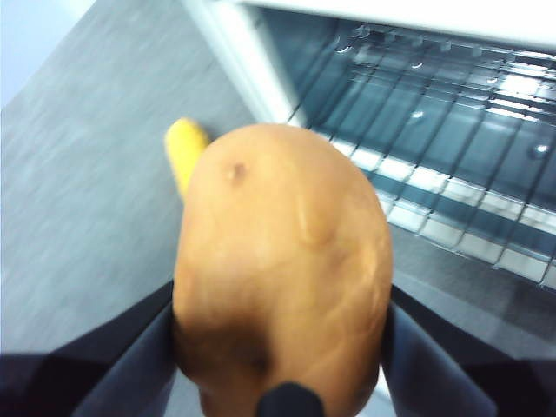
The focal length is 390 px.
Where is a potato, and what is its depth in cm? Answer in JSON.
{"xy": [282, 261], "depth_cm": 8.4}
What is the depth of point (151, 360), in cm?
9.6
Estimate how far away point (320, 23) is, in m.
0.312
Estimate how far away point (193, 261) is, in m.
0.091
